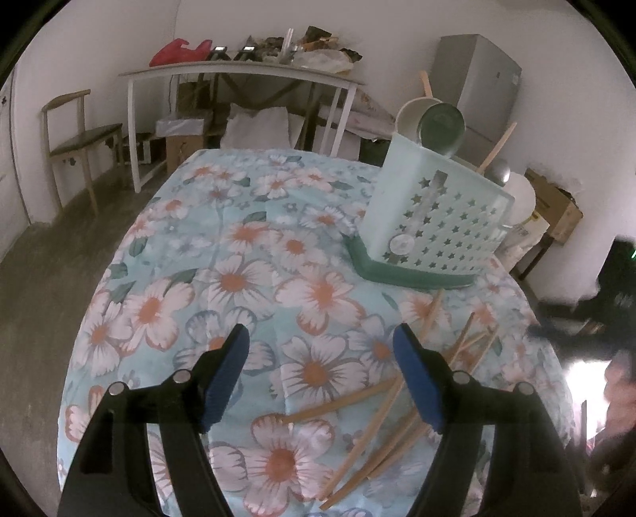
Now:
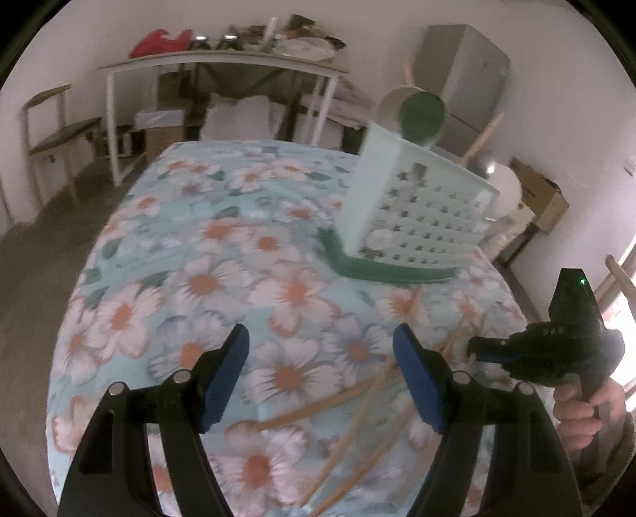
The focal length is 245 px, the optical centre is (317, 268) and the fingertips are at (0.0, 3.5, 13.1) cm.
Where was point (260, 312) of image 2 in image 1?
[289, 310]
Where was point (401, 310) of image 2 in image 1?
[422, 313]
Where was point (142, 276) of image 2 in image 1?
[171, 273]
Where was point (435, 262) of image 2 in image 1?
[455, 268]
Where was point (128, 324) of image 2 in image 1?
[156, 317]
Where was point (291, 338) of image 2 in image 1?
[319, 336]
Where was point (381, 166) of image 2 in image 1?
[403, 174]
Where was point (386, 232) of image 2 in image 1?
[409, 238]
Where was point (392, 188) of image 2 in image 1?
[415, 194]
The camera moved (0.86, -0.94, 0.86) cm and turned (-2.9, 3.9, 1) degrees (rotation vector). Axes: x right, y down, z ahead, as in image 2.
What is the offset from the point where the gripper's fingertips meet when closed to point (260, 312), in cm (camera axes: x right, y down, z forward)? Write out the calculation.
Same point in image 1: (289, 310)
Lens distortion: small
Corrected for the turn = (289, 310) rotated by (2.9, -3.9, -1) degrees = (273, 298)
Disparity in y = 298 - 312 = -14 px
Pixels from centre = 298 - 268 = 30 px
Depth = (focal length × move down - pixels from centre × move ahead) / disparity = (245 × (-0.94) - 30 × 0.86) / (-14) = (-230.3 - 25.8) / (-14) = -256.1 / (-14) = 18.3 cm
Right of the camera ≈ -4.4 cm
Down from the camera ≈ 3.4 cm
Offset = (right, down, depth) - fingertips = (-4.4, 3.4, 18.3) - (0.0, 3.5, 13.1) = (-4.4, -0.1, 5.2) cm
If I closed now, would that point be between the fingertips? no
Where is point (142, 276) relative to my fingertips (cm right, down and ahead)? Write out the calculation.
Same point in image 1: (171, 273)
Lens distortion: large, but it mostly cancels out here
Corrected for the turn = (171, 273) rotated by (2.9, -3.9, -1) degrees = (147, 263)
Disparity in y = 263 - 276 = -13 px
Pixels from centre = 263 - 268 = -5 px
Depth = (focal length × move down - pixels from centre × move ahead) / disparity = (245 × (-0.94) - (-5) × 0.86) / (-13) = (-230.3 - (-4.3)) / (-13) = -226 / (-13) = 17.4 cm
Right of the camera ≈ -15.3 cm
Down from the camera ≈ 0.7 cm
Offset = (right, down, depth) - fingertips = (-15.3, 0.7, 17.4) - (0.0, 3.5, 13.1) = (-15.3, -2.8, 4.3) cm
If I closed now, would that point be between the fingertips? no
